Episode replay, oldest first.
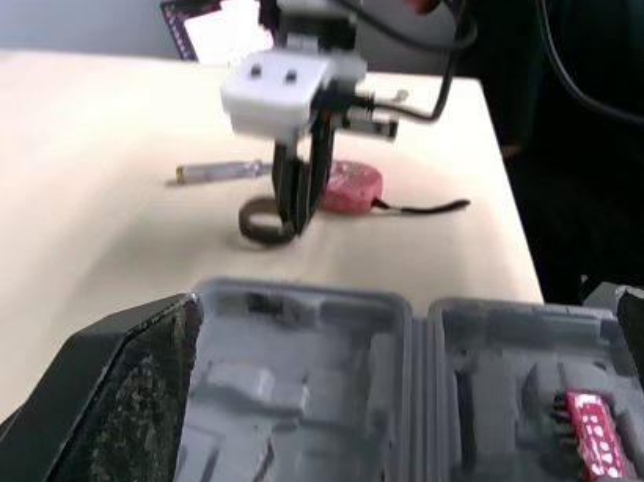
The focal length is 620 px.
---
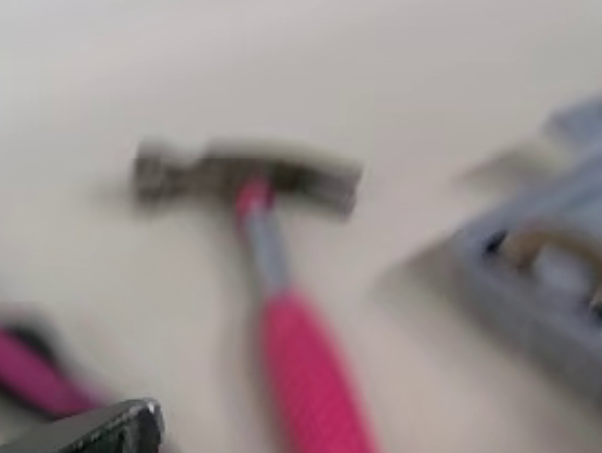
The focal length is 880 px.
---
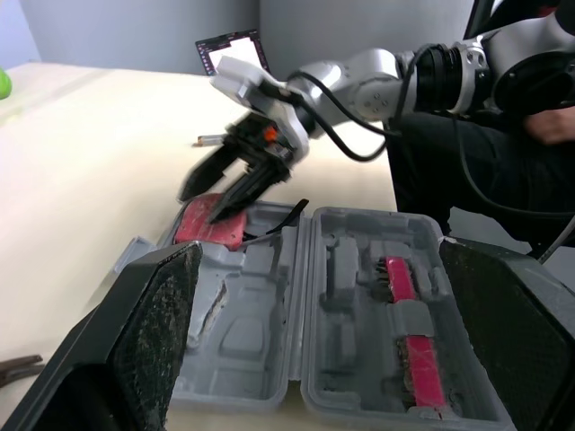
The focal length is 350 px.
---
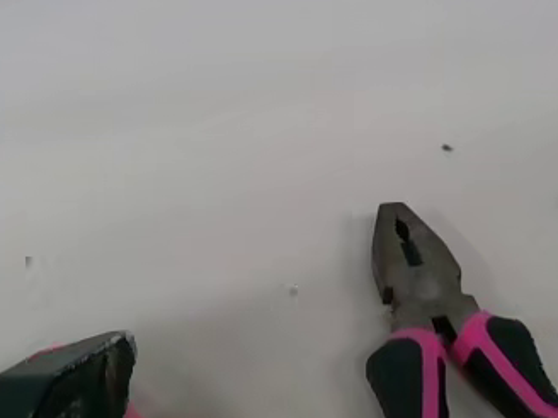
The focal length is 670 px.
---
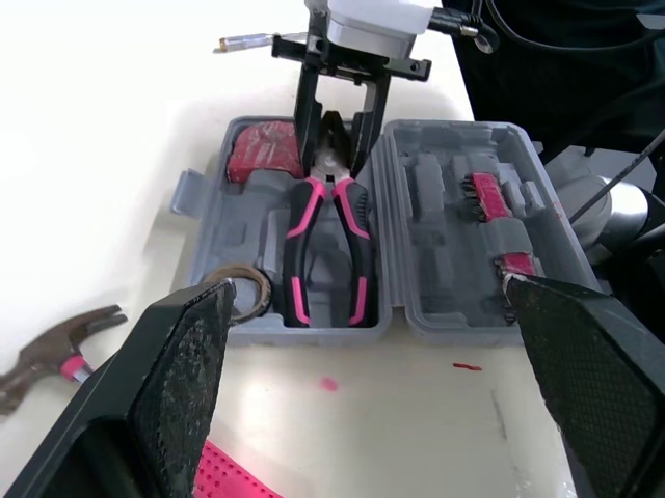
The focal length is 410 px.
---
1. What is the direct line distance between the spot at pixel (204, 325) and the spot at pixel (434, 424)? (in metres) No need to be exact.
0.18
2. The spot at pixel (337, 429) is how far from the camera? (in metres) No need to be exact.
0.22
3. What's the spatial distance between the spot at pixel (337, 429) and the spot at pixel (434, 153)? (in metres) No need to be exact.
0.22
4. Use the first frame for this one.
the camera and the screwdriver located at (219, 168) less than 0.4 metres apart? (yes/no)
no
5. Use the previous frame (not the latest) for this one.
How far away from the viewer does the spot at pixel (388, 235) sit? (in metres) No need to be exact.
0.20
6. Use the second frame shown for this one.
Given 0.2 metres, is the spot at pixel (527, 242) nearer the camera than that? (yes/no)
no
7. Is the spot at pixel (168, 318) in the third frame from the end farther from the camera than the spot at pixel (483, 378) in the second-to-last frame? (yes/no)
no
